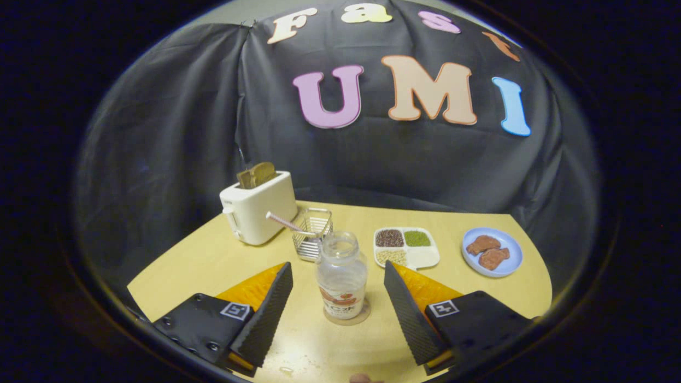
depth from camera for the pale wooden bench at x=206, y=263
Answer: The pale wooden bench at x=206, y=263 appears at a camera distance of 0.362 m.
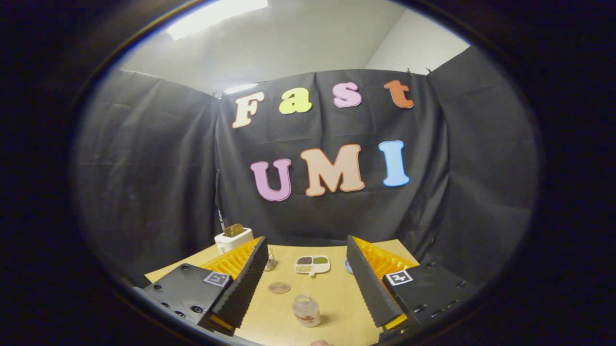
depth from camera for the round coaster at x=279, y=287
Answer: The round coaster at x=279, y=287 appears at a camera distance of 0.456 m.
